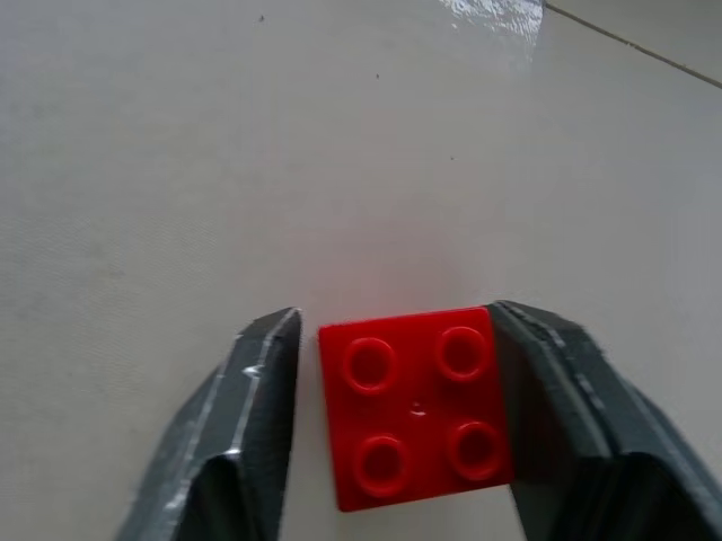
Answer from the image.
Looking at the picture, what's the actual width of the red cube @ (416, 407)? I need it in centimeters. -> Roughly 3.3 centimeters
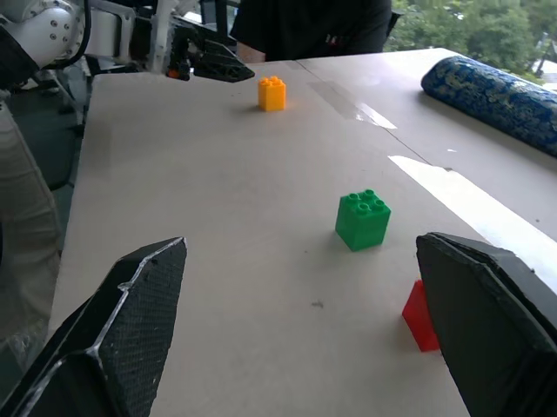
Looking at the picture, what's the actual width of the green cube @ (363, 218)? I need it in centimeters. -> Roughly 4.2 centimeters
